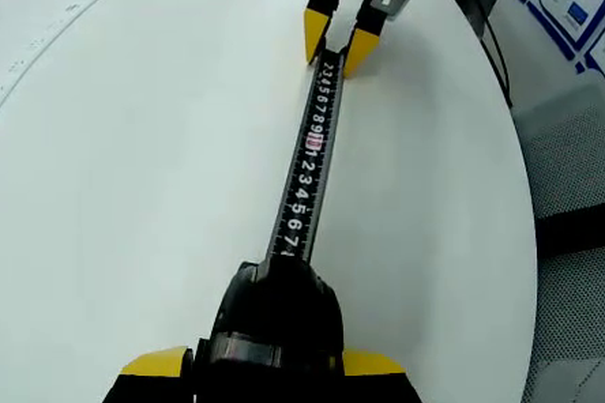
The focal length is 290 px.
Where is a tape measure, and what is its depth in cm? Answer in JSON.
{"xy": [293, 237], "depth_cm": 17.0}
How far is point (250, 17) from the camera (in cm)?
25.9
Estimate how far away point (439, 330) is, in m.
0.162
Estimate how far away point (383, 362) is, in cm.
8.5
